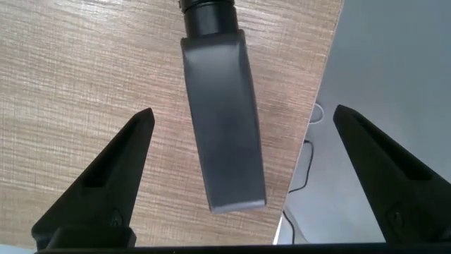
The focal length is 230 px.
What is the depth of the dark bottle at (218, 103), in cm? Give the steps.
True span: about 3.5 cm
Endpoints: (190, 108), (255, 97)
Span in the image = sqrt((255 - 190)^2 + (108 - 97)^2) = 66 px
Depth = focal length * true span / span in the image = 230 * 3.5 / 66 = 12.2 cm
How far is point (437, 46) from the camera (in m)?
0.953
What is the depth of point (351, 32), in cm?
95.6
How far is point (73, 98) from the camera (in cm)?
18.2
